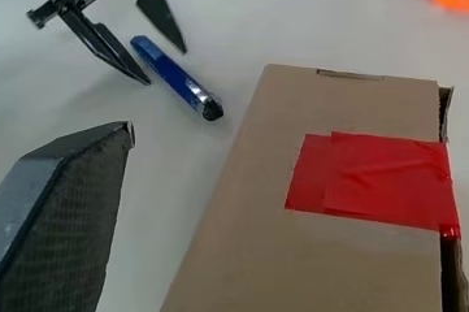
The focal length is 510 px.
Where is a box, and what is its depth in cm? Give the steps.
Pixel: (321, 278)
Edge pixels: (195, 235), (459, 235)
Size in pixels = 459 - 195 = 264 px
True size ≈ 9.3 cm
Depth = focal length * true size / size in pixels = 510 * 9.3 / 264 = 18.0 cm
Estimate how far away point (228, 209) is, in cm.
19.3
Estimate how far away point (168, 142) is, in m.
0.302
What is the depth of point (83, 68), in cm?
36.1
